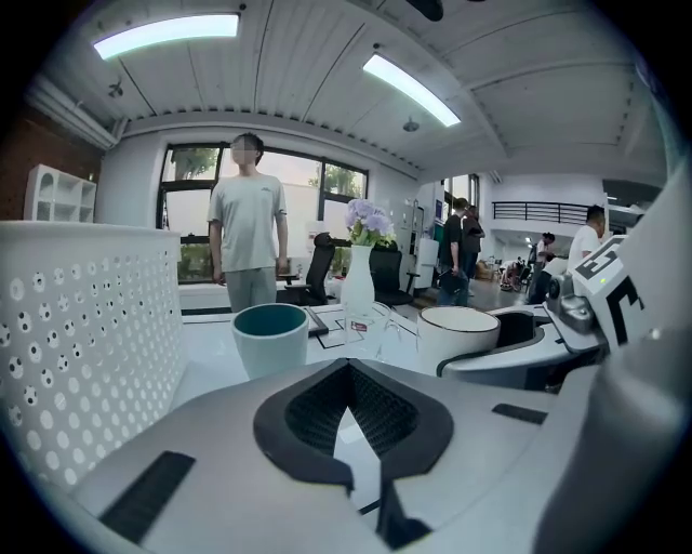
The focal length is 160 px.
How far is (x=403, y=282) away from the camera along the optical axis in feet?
9.79

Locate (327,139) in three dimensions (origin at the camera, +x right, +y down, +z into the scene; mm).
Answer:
(-279, -2204, 2077)

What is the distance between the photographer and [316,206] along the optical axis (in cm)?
267.1

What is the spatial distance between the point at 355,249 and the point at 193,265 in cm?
282.9

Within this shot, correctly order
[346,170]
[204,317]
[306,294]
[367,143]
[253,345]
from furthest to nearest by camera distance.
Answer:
[346,170] → [367,143] → [306,294] → [204,317] → [253,345]

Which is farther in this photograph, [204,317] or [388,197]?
[388,197]

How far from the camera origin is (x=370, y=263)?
2.23m

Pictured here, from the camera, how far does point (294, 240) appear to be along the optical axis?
2.67 m

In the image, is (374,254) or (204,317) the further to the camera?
(374,254)

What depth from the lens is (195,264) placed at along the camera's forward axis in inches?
78.50

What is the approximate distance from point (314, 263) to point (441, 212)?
3.89 m

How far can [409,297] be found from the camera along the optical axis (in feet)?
6.46

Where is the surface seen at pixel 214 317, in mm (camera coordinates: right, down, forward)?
(-362, 104, 378)

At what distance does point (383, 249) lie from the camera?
7.346ft

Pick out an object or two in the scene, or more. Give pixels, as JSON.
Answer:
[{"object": "teal cup", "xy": [270, 338]}, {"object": "basket wall", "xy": [77, 324]}]

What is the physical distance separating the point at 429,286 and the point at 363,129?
125.49 inches

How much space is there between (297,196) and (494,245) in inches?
323.87

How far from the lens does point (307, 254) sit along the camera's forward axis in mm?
2217
